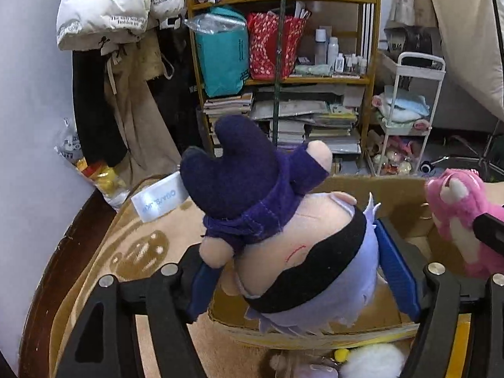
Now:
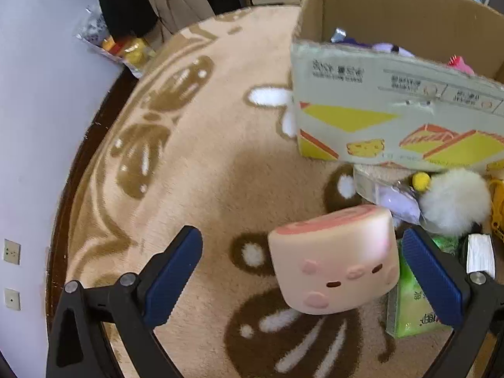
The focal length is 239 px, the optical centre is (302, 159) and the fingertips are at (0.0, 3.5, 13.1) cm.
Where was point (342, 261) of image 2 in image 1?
out of view
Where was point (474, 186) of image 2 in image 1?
[387, 356]
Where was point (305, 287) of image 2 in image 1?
out of view
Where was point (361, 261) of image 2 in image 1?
out of view
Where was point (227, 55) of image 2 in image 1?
[179, 234]
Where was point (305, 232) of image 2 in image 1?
out of view
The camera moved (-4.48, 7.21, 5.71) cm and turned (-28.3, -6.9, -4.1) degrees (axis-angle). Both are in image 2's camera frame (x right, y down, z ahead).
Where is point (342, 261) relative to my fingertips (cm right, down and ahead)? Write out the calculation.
Match in image 1: out of view, so can't triangulate
Depth by eye ≈ 11.4 cm
Right of the camera ≈ 2.1 cm
Down from the camera ≈ 5.3 cm
From the fingertips = (right, down, depth) − fingertips = (2.1, 5.3, 11.4) − (0.0, 3.5, 13.1) = (2.1, 1.8, -1.7) cm
Would closing now pinch that exact spot? maybe
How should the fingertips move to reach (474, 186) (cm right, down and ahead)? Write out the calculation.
Match in image 1: (387, 356)
Lens distortion: too large to triangulate
Depth by eye ≈ 14.4 cm
Right of the camera ≈ 12.9 cm
Down from the camera ≈ 2.0 cm
From the fingertips = (right, down, depth) − fingertips = (12.9, 2.0, 14.4) − (0.0, 3.5, 13.1) = (12.9, -1.5, 1.3) cm
Would closing now pinch that exact spot? no
